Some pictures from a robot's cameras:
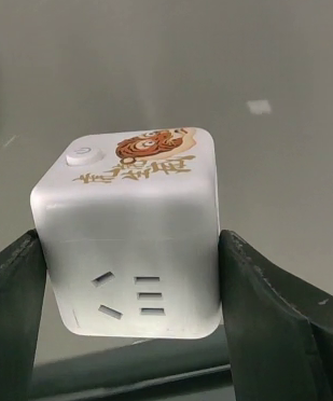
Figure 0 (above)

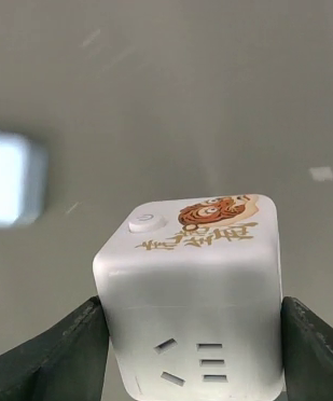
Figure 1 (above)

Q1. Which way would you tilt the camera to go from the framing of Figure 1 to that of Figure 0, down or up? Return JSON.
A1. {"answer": "down"}

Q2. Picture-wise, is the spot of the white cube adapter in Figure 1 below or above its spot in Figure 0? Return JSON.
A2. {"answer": "below"}

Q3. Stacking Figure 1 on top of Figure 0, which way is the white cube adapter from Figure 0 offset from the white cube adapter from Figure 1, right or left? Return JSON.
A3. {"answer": "left"}

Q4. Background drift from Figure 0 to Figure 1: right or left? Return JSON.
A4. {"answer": "right"}

